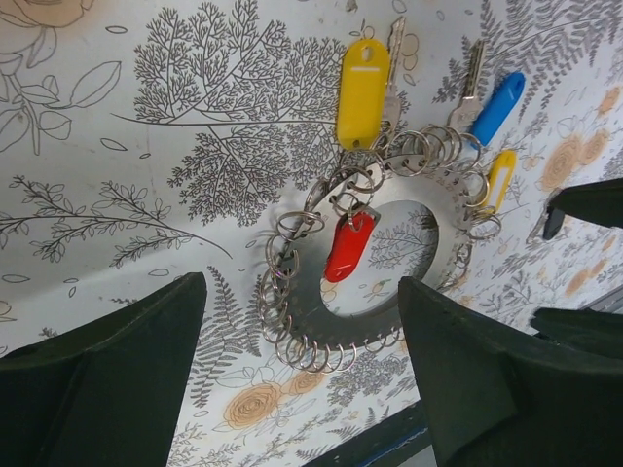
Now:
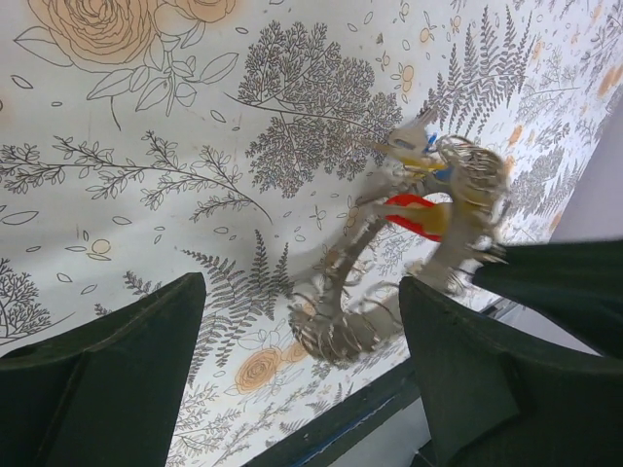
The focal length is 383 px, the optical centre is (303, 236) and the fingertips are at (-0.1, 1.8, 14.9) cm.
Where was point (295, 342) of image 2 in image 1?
[298, 374]
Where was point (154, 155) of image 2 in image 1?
[34, 202]
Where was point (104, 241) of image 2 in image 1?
[1, 302]
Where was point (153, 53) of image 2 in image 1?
out of view
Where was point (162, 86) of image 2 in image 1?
[16, 119]
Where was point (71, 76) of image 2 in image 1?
out of view
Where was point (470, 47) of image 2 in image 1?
out of view
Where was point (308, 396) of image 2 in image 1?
[328, 423]
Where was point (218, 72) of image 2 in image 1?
[96, 90]
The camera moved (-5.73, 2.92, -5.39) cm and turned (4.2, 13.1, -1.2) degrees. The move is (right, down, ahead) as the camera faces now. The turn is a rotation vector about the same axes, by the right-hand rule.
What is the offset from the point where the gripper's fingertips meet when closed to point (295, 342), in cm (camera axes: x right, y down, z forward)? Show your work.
In image 1: (298, 374)
Lens distortion: small
Corrected for the turn = (298, 374) rotated by (-4.2, -13.1, 1.2) degrees = (204, 411)
Parallax in x = 204 - 295 = -91 px
Pixels from centre = 204 - 303 = -99 px
Depth = (focal length * move right - pixels from centre * move ahead) / parallax = (383 * (-5.73) - (-99) * (-5.39)) / (-91) = (-2194.59 - 533.61) / (-91) = -2728.2 / (-91) = 30.0 cm
Right of the camera = (x - centre x) * depth / focal length = (295 - 303) * 30.0 / 383 = -0.6 cm
Down from the camera = (y - centre y) * depth / focal length = (342 - 236) * 30.0 / 383 = 8.3 cm
Offset = (right, down, depth) - fingertips = (-0.6, 8.3, 30.0) - (-0.1, 1.8, 14.9) = (-0.5, 6.5, 15.1) cm
Between the fingers? no
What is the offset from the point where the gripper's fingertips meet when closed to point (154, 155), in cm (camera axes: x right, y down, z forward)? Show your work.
In image 1: (34, 202)
Lens distortion: small
Corrected for the turn = (34, 202) rotated by (-4.2, -13.1, 1.2) degrees = (-122, 218)
Parallax in x = -122 - 154 = -276 px
Pixels from centre = -122 - 303 = -425 px
Depth = (focal length * move right - pixels from centre * move ahead) / parallax = (383 * (-5.73) - (-425) * (-5.39)) / (-276) = (-2194.59 - 2290.75) / (-276) = -4485.34 / (-276) = 16.3 cm
Right of the camera = (x - centre x) * depth / focal length = (154 - 303) * 16.3 / 383 = -6.3 cm
Down from the camera = (y - centre y) * depth / focal length = (155 - 236) * 16.3 / 383 = -3.4 cm
Offset = (right, down, depth) - fingertips = (-6.3, -3.4, 16.3) - (-0.1, 1.8, 14.9) = (-6.2, -5.2, 1.4) cm
Between the fingers? no
